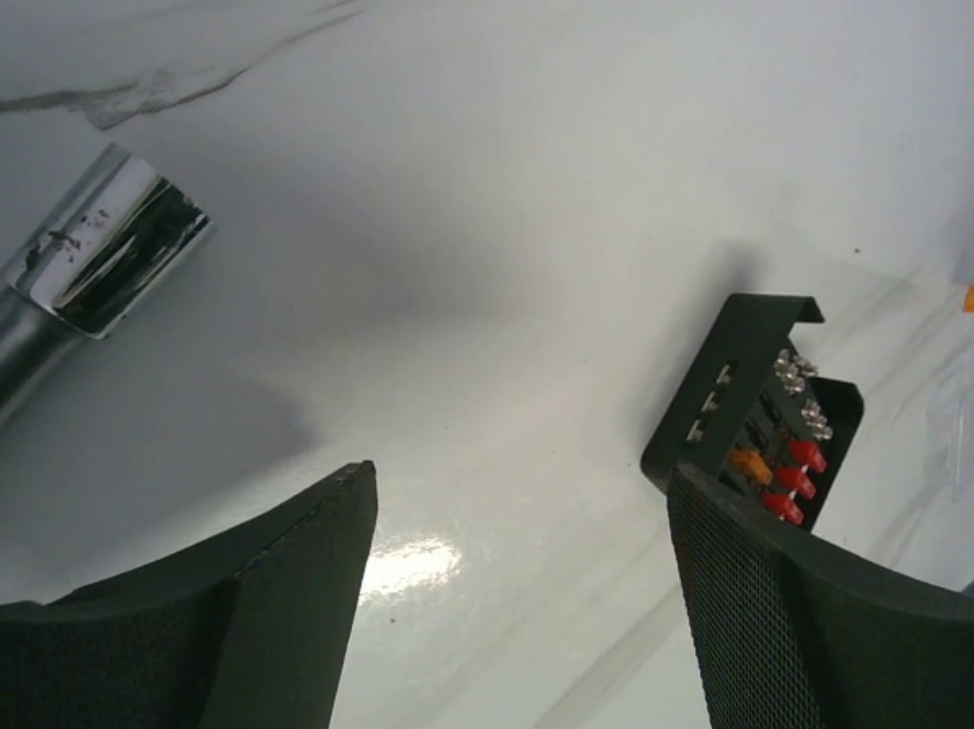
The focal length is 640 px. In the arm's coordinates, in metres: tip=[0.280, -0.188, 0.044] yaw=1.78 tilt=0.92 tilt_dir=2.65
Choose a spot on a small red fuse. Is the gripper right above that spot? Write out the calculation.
Small red fuse: at (805, 451)
Going straight down, the gripper lands at: (408, 434)
Error right in the picture ~ 0.160 m
Error up in the picture ~ -0.029 m
Picture right, in the arm's axes = (cos(yaw), sin(yaw)) = (cos(1.78), sin(1.78)) = (-0.208, 0.978)
Picture up, in the arm's axes = (-sin(yaw), cos(yaw)) = (-0.978, -0.208)
Move = error right * picture right + error up * picture up = 0.160 * (-0.208, 0.978) + (-0.029) * (-0.978, -0.208) = (-0.005, 0.163) m
New position = tip + move = (0.280, -0.188) + (-0.005, 0.163) = (0.275, -0.025) m
Distance to move = sqrt((-0.005)**2 + 0.163**2) = 0.163 m
Lined up (within 0.02 m)? 0.163 >= 0.02, so no
